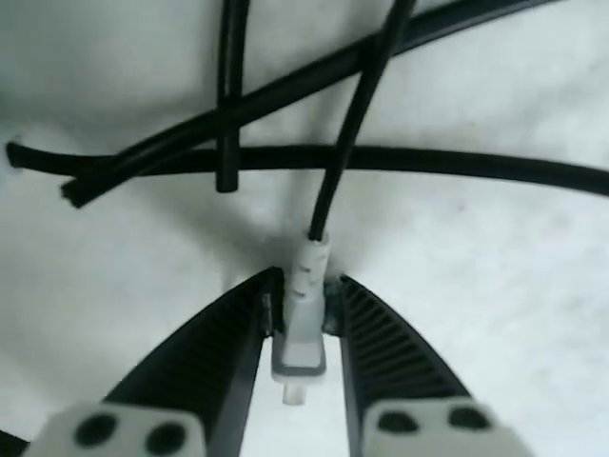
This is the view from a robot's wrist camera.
<question>What's the distance from my viewpoint to the point at (213, 367) in millimetres?</question>
<answer>93 mm</answer>
<question>What's the depth to the point at (582, 69) in millimetres?</question>
<answer>88 mm</answer>
<question>what is distance of the point at (251, 85) to the camera
(Unit: millimetres)</question>
<answer>99 mm</answer>
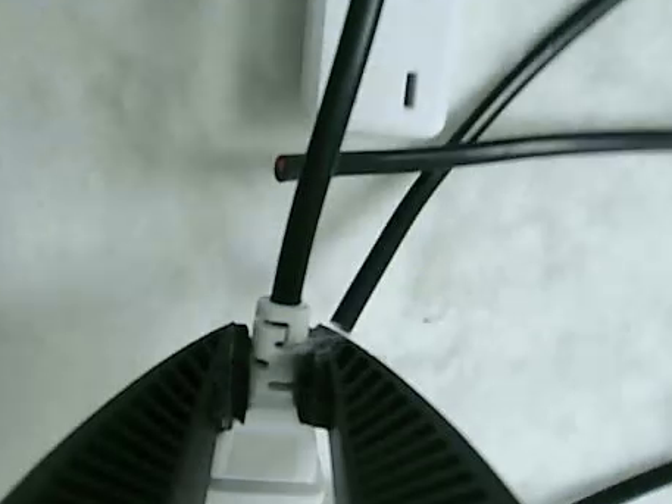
<question>What's the distance from my viewpoint to the white plug at pixel (263, 459) in millimetres?</question>
<answer>134 mm</answer>
<question>What's the depth to the point at (344, 168) in millimetres?</question>
<answer>154 mm</answer>
<question>what is distance of the point at (97, 9) to the camera
(Unit: millimetres)</question>
<answer>154 mm</answer>
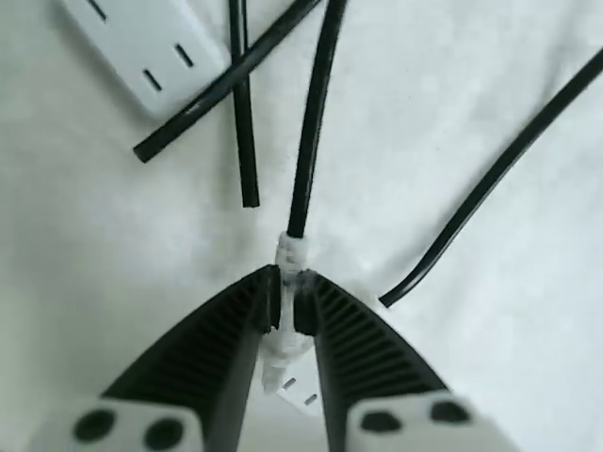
<question>What's the distance from my viewpoint to the small white two-prong plug at pixel (293, 259) in millimetres?</question>
<answer>130 mm</answer>
<question>What's the depth to the point at (421, 146) in millimetres?</question>
<answer>147 mm</answer>
<question>what is distance of the white plastic outlet strip at pixel (142, 42) to the camera
(Unit: millimetres)</question>
<answer>126 mm</answer>
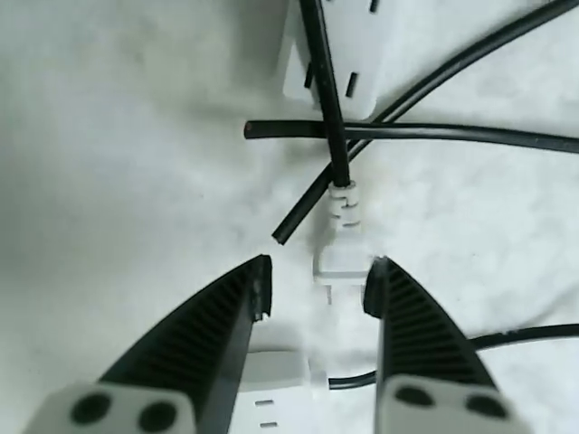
<question>What's the distance from my viewpoint to the white outlet socket at pixel (336, 69) in millimetres?</question>
<answer>117 mm</answer>
<question>What's the depth to the white plug at pixel (340, 260) in millimetres?</question>
<answer>147 mm</answer>
<question>what is distance of the point at (427, 19) to the camera
(Unit: millimetres)</question>
<answer>126 mm</answer>
